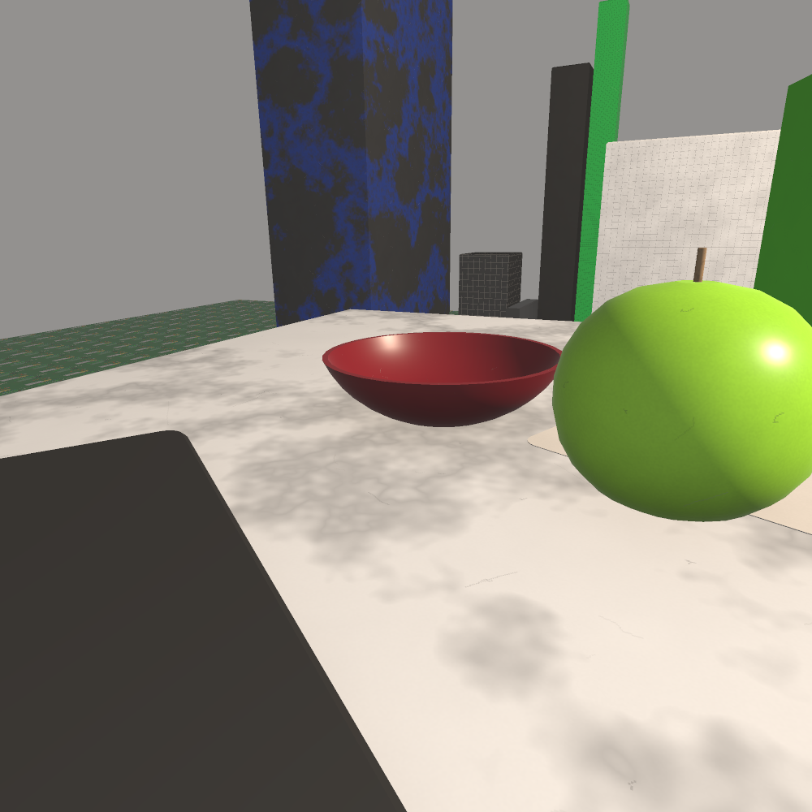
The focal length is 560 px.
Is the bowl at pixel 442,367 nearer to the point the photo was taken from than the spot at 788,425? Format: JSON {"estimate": false}
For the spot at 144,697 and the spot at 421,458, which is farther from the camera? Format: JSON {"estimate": "spot at 421,458"}
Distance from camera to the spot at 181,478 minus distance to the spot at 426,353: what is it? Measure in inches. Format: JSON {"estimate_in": -6.0}
